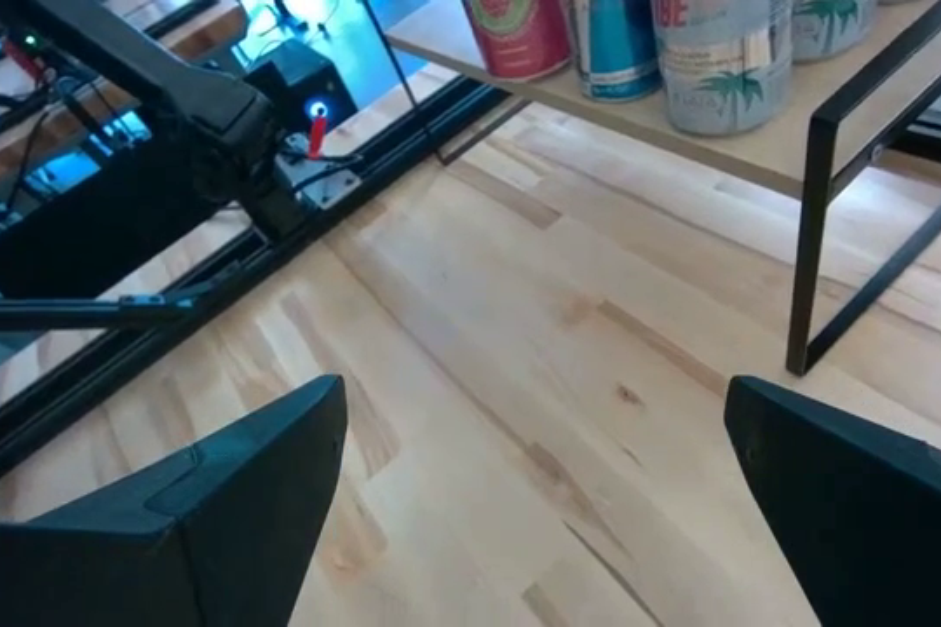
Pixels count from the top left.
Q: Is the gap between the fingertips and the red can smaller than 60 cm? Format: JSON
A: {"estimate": true}
